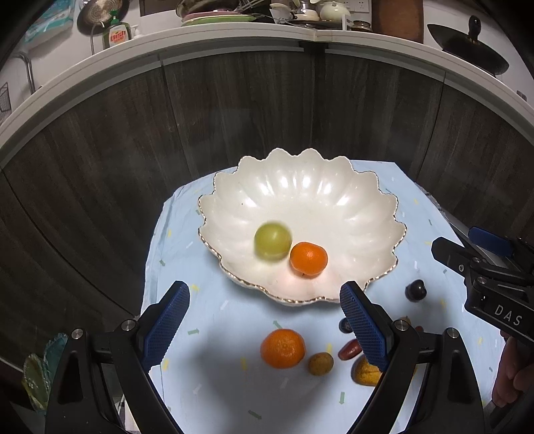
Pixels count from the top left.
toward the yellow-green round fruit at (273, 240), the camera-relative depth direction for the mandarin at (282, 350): farther
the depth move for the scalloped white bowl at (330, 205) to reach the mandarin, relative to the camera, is closer
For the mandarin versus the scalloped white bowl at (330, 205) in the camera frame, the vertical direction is down.
